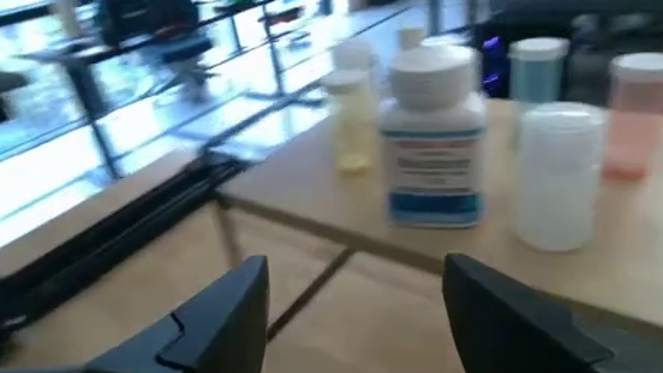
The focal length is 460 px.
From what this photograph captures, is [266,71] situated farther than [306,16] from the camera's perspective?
No

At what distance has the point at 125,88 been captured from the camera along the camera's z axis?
3.604 meters

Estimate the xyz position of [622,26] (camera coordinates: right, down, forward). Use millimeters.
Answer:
(1680, -926, 2681)

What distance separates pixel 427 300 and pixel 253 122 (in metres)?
2.881

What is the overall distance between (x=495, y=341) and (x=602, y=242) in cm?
16.3

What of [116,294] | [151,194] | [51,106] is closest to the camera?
[116,294]

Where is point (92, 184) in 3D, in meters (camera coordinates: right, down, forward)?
(-1.412, -0.013, 2.661)

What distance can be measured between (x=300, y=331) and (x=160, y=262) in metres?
0.201

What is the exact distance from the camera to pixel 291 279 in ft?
1.472

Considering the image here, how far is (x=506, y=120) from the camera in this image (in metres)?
0.338

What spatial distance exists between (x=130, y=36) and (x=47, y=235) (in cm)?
175.6

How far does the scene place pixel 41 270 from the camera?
1.600 ft

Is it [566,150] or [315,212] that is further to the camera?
[315,212]

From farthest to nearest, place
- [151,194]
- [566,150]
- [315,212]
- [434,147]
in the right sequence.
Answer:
[151,194]
[315,212]
[434,147]
[566,150]

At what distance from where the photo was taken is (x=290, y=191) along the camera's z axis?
28.8cm

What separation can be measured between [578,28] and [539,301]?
10.773ft

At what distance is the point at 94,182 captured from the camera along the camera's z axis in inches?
105.41

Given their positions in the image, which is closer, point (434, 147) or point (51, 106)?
point (434, 147)

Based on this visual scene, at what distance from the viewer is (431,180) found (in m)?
0.221

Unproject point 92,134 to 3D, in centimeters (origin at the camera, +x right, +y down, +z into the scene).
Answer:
(-128.0, -27.6, 241.6)

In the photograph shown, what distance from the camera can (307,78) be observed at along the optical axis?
376.0 centimetres

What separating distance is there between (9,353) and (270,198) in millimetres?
320

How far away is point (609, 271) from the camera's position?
19.6 centimetres
